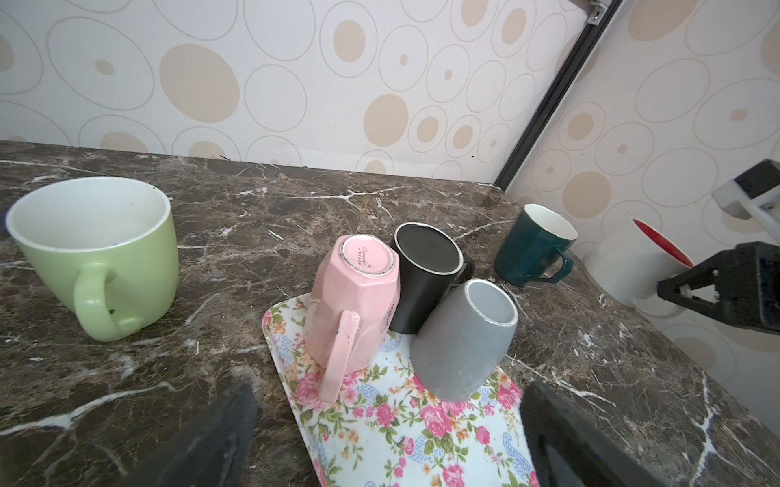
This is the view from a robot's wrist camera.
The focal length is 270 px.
On which side, left or right, of the fingers is the black ceramic mug at 432,256? Answer in a sentence. To bring the tool in line with the black ceramic mug at 432,256, nudge it right.
To center the gripper on the dark green mug at 540,237, go left or right? Answer in a sentence. Aligning the TCP with the dark green mug at 540,237 requires a shift to the right.
left/right distance from the fingertips to the grey ceramic mug at 461,342
Answer in a sentence. The off-center distance of the grey ceramic mug at 461,342 from the gripper centerline is 6.9 centimeters right.
Say whether I should move up or down, in my camera's view, to point at the floral-print rectangular tray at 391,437. Answer in a sentence. Aiming the end effector at the floral-print rectangular tray requires, in the camera image, a move down.
Sideways distance, fingertips to the floral-print rectangular tray? Answer in a sentence. Taken left-right from the claw, the floral-print rectangular tray is located 0.6 centimeters right.
Suppose you drive the end effector forward by 4 centimeters. Would you still come up short of the floral-print rectangular tray? Return a boolean. true
